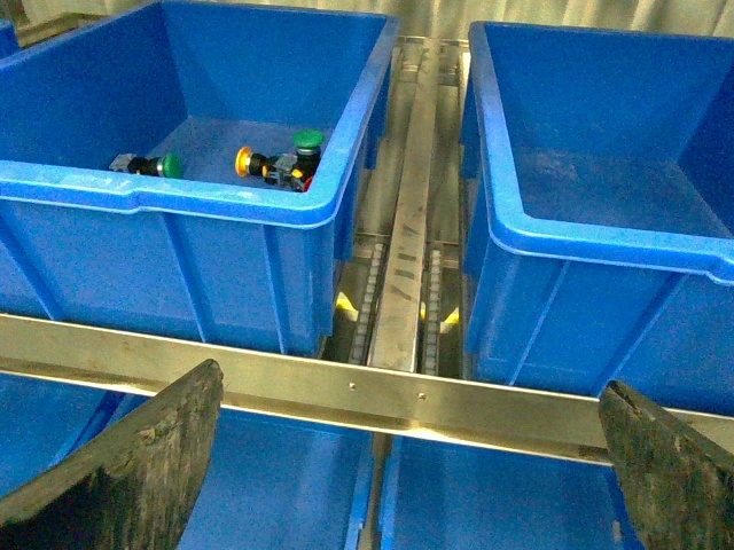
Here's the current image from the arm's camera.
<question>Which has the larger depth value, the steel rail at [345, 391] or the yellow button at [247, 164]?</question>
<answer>the yellow button</answer>
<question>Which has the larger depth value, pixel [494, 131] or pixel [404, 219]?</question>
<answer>pixel [404, 219]</answer>
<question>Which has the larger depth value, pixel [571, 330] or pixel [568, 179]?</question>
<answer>pixel [568, 179]</answer>
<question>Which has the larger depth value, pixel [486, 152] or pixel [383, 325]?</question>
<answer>pixel [383, 325]</answer>
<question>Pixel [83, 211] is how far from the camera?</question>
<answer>292 millimeters</answer>
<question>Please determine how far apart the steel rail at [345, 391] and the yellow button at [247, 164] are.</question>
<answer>357 millimeters</answer>
